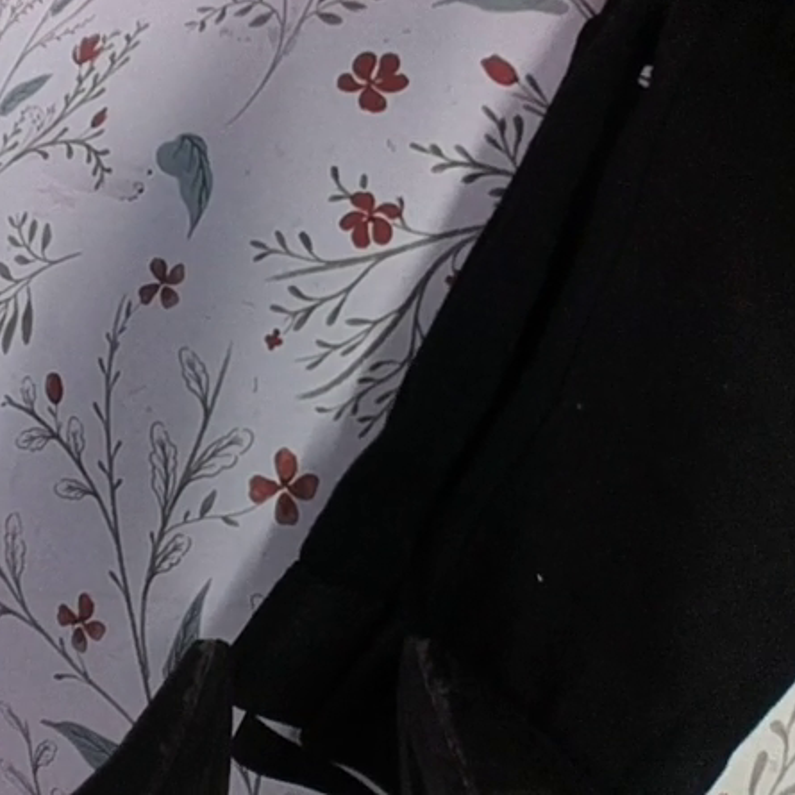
how far till the fingertips are even with the black cloth at (617, 492)
(Unit: cm)
1.2 centimeters.
Gripper needs to go left or right to reach the black cloth at (617, 492)?
From what I can see, right.
Is moving up or moving down in the wrist cam view what aims the gripper at the black cloth at (617, 492)?
Nudge it up.
